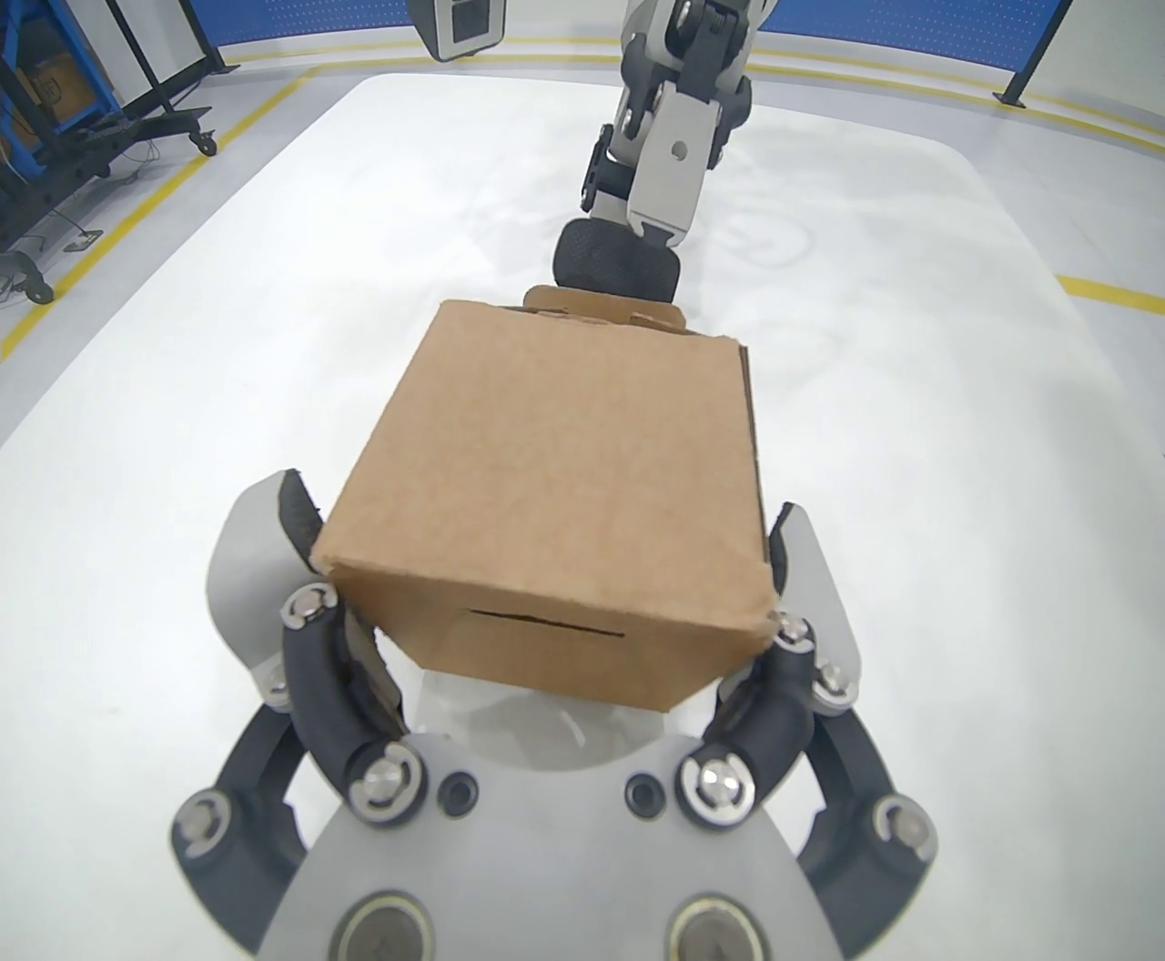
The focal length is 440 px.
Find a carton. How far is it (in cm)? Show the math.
Location: (548, 511)
Endpoints: (356, 463), (763, 531)
Apparent size = sqrt((763 - 356)**2 + (531 - 463)**2) = 413 px
Real size ~ 8.3 cm
Depth = focal length * real size / apparent size = 440 * 8.3 / 413 = 8.8 cm
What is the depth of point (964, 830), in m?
0.121
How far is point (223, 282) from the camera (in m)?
0.250
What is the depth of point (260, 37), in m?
2.287
